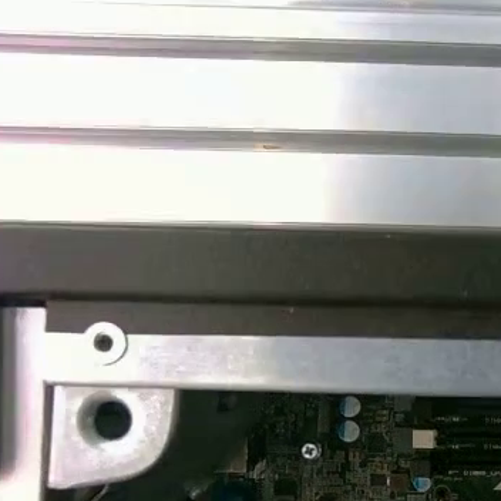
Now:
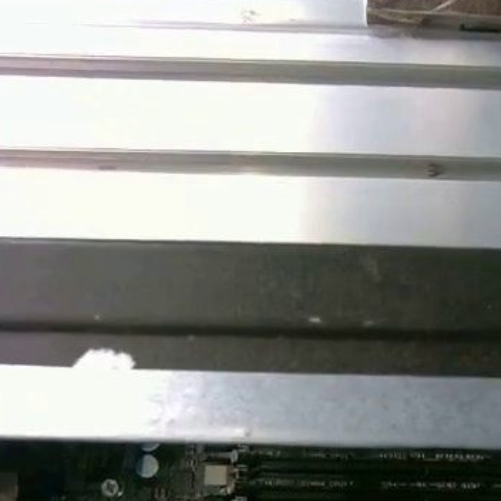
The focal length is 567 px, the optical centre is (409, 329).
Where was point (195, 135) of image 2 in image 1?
[359, 116]
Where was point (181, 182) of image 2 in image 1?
[347, 162]
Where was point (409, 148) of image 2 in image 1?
out of view
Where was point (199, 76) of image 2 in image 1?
[360, 57]
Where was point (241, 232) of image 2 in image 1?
[406, 210]
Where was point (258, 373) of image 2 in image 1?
out of view
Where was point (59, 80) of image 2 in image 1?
[226, 62]
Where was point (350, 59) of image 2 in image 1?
out of view
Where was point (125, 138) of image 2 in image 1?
[292, 119]
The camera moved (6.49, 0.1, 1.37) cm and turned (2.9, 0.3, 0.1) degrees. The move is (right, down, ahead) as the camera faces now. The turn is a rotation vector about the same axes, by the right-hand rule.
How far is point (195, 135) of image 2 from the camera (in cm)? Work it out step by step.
In image 1: (359, 116)
Lens distortion: small
Without the rotation = (359, 116) rotated by (-2.9, -0.3, -0.1) degrees = (357, 148)
Parallax in x = 357 - 195 = 162 px
Pixels from centre = 357 - 409 = -52 px
Depth = (focal length * move right - pixels from centre * move ahead) / parallax = (567 * 6.49 - (-52) * 1.37) / 162 = (3679.83 - (-71.24)) / 162 = 3751.07 / 162 = 23.2 cm
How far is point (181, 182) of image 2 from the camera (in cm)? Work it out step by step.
In image 1: (347, 162)
Lens distortion: small
Without the rotation = (347, 162) rotated by (-2.9, -0.3, -0.1) degrees = (345, 193)
Parallax in x = 345 - 181 = 164 px
Pixels from centre = 345 - 409 = -64 px
Depth = (focal length * move right - pixels from centre * move ahead) / parallax = (567 * 6.49 - (-64) * 1.37) / 164 = (3679.83 - (-87.68)) / 164 = 3767.51 / 164 = 23.0 cm
